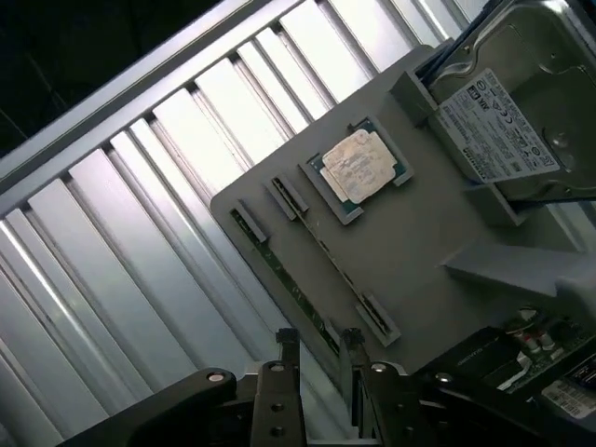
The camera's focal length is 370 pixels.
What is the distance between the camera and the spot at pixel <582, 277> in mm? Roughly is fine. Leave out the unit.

143

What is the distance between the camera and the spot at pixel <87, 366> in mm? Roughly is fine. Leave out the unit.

283

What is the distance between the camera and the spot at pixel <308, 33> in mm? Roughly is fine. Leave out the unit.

278

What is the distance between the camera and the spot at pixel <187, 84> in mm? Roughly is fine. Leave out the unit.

281

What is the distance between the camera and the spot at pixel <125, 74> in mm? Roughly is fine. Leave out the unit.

277

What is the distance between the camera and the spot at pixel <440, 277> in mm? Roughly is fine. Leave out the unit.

274

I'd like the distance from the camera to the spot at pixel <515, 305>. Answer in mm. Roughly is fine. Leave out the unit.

274

